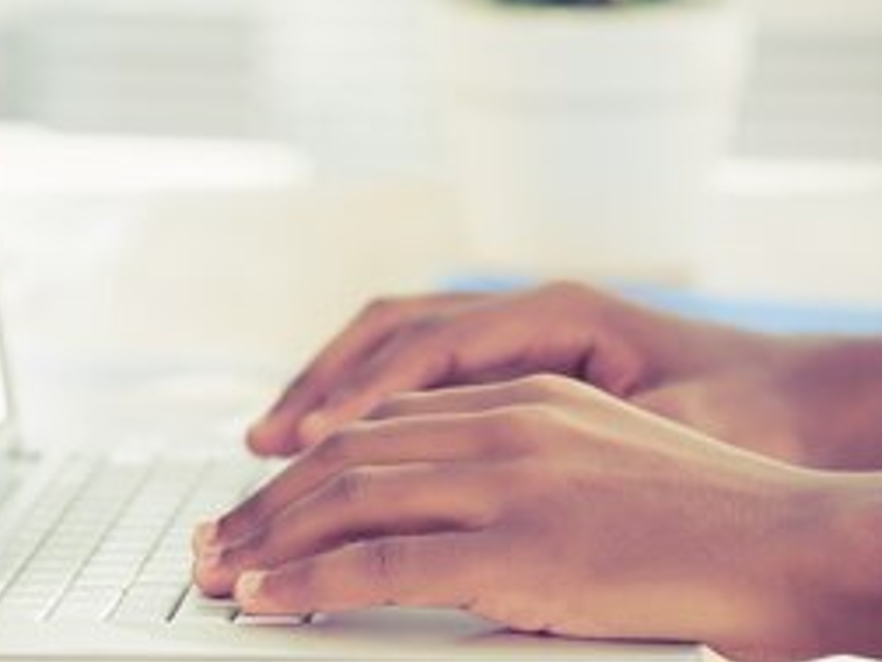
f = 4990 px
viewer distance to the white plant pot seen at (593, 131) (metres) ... 2.026
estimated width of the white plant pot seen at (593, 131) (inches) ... 5.2
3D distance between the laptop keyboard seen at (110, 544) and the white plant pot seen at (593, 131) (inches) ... 23.7
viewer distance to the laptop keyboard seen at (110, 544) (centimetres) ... 147.9
